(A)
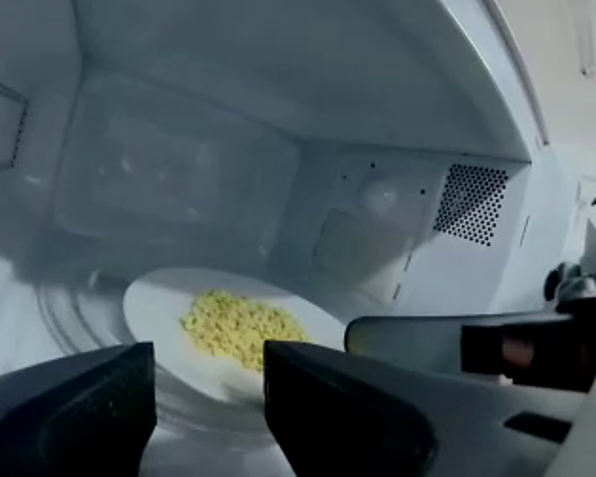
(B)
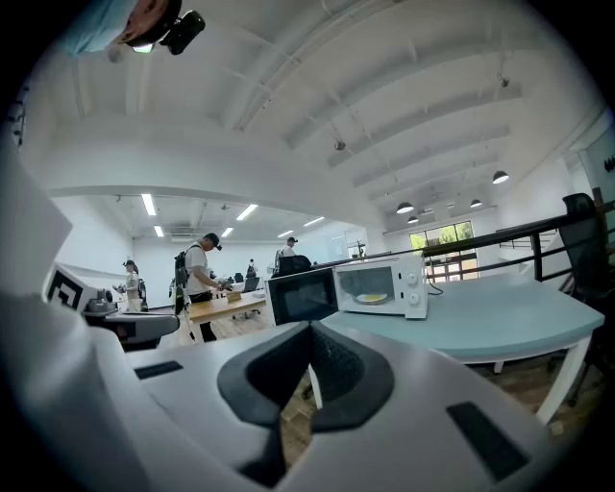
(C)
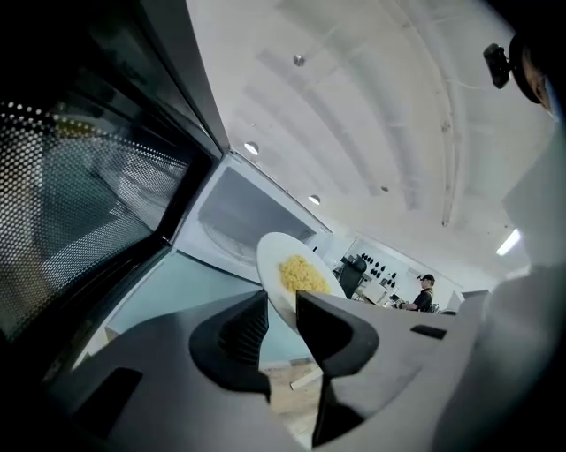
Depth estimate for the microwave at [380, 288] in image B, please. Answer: approx. 0.851 m
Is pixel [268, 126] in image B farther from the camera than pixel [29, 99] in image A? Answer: yes
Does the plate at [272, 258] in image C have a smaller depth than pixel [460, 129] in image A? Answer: yes
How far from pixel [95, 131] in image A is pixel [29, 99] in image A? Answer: approx. 0.092 m
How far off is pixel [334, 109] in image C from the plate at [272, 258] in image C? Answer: approx. 3.727 m
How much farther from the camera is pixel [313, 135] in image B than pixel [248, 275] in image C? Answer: 2.268 m
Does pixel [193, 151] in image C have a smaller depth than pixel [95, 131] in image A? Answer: yes
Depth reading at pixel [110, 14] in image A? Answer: approx. 0.106 m
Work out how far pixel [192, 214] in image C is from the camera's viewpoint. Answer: approx. 0.237 m
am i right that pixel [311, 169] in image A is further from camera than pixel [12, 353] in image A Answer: yes
